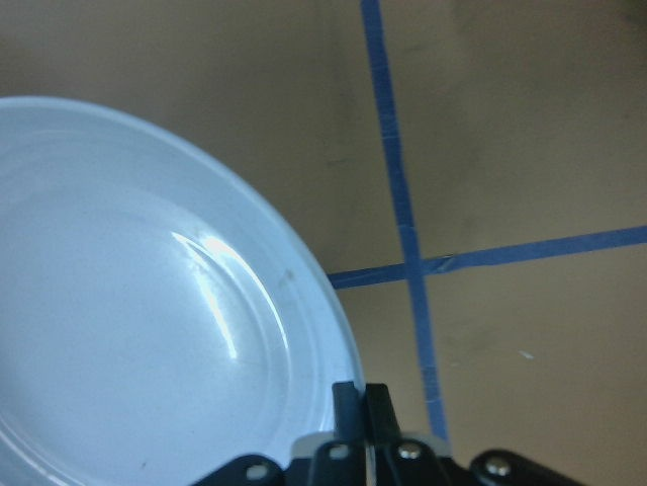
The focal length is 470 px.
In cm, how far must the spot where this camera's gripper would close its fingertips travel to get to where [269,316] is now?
4.7

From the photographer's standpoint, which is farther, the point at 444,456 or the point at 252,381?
the point at 252,381

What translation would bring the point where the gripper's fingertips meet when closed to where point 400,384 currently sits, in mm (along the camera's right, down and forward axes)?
(34, 29, 128)

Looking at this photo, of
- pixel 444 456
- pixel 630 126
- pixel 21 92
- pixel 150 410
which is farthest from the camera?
pixel 21 92

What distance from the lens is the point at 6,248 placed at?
0.169 meters

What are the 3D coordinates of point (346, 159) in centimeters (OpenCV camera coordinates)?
(1.2, -4.7, 26.4)

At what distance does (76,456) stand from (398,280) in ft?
0.590

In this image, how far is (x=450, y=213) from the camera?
0.871 ft

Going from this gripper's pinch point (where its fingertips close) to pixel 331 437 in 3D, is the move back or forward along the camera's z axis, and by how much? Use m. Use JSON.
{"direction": "back", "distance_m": 0.032}

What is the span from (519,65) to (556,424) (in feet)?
0.692

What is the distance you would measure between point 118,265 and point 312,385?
8.4cm

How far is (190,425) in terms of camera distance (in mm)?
184

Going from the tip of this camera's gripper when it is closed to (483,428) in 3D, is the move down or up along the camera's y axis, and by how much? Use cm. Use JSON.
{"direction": "down", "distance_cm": 5.7}

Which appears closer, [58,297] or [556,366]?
[58,297]

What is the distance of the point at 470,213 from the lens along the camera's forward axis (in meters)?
0.265

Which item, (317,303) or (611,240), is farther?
(611,240)

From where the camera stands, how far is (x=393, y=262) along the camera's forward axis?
274 mm

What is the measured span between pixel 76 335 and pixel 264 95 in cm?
15.5

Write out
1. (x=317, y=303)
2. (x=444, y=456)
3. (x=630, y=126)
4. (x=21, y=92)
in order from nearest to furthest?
(x=444, y=456)
(x=317, y=303)
(x=630, y=126)
(x=21, y=92)

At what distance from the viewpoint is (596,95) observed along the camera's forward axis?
9.73 inches

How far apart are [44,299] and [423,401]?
21.5cm

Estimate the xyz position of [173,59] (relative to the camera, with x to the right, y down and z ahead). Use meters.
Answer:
(-0.084, -0.102, 0.261)

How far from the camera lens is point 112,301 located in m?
0.176

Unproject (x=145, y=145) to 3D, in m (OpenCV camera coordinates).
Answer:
(-0.061, -0.033, 0.158)

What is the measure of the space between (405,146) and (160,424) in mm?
182

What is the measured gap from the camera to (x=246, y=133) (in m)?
0.266

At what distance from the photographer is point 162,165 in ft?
0.528
